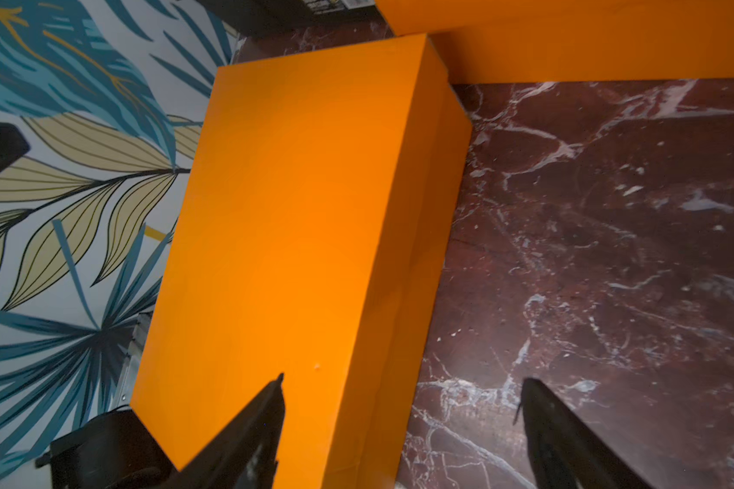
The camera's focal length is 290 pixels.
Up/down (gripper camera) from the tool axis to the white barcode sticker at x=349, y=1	up
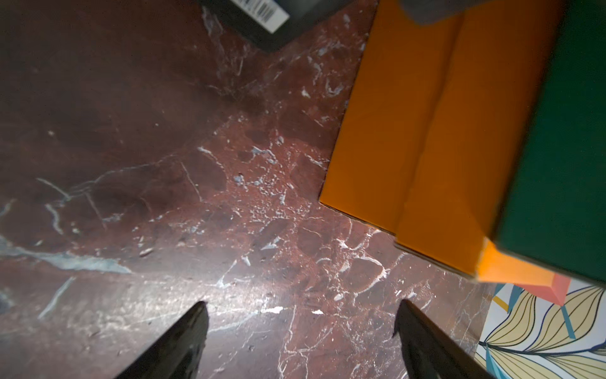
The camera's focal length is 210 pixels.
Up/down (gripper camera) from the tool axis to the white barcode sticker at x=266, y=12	up
